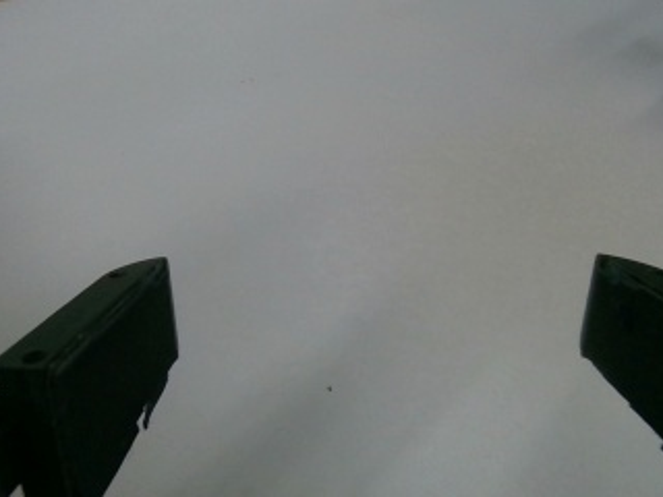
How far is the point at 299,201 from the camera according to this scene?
0.714ft

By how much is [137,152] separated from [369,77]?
155 millimetres

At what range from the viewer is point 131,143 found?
0.765 ft

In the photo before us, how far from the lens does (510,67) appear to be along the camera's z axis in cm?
32.3

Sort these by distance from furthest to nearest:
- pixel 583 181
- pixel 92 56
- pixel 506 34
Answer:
pixel 506 34 → pixel 92 56 → pixel 583 181

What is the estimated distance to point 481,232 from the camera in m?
0.216

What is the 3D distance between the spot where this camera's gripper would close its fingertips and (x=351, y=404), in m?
0.064

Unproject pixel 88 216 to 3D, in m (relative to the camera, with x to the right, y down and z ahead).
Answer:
(-0.109, -0.014, 0.200)

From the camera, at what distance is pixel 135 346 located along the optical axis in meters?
0.078

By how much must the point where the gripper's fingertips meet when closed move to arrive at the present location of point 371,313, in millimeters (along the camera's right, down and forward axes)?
(7, 19, 68)

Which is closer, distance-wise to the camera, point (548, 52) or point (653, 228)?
point (653, 228)

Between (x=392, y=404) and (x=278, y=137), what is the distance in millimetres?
155

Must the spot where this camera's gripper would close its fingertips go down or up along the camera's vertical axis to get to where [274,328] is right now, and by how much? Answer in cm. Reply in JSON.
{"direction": "down", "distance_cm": 2.3}

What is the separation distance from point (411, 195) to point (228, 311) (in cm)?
10.8

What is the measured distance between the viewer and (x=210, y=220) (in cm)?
20.5

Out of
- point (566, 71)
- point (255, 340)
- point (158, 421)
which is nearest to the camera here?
point (158, 421)

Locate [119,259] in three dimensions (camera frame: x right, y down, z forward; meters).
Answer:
(-0.089, 0.005, 0.187)

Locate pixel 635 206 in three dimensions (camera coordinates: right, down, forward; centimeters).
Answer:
(16.2, -2.3, 23.8)

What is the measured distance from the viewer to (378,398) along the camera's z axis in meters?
0.159

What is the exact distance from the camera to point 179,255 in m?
0.191

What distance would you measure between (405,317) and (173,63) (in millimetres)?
222

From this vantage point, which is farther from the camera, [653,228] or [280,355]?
[653,228]

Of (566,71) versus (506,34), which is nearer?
(566,71)

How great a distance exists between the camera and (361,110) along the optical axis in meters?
0.271

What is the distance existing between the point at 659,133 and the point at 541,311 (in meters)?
0.184

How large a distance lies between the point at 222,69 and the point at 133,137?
3.26 inches

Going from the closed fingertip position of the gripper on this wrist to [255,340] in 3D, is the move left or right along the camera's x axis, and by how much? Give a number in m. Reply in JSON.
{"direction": "left", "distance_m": 0.038}
